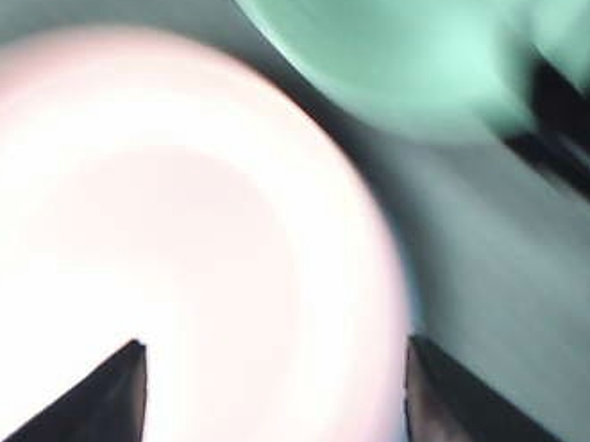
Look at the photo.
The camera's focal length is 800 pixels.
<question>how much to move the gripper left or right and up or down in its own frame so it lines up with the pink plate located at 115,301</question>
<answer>6 cm to the left; 9 cm down</answer>
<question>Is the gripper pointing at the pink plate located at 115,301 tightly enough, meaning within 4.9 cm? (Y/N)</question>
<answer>N</answer>
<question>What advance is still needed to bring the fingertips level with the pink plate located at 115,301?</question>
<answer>17 cm</answer>
